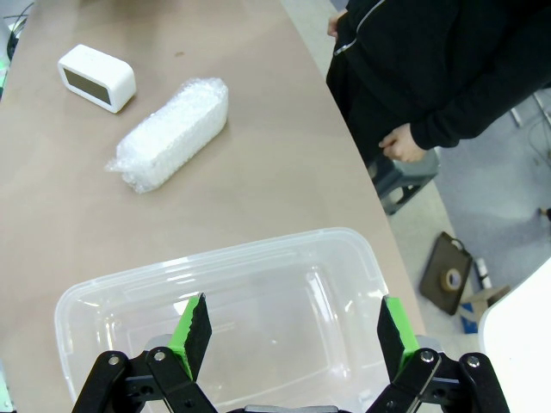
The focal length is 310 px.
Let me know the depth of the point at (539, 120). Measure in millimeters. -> I'd say 2351 mm.
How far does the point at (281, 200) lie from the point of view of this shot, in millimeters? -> About 427 mm.
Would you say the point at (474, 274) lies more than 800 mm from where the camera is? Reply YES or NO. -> YES
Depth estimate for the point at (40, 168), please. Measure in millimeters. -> Its depth is about 364 mm.
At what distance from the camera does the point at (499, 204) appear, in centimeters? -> Estimated at 179.4 cm.
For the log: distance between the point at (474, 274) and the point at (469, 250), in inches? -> Just about 5.8 in.
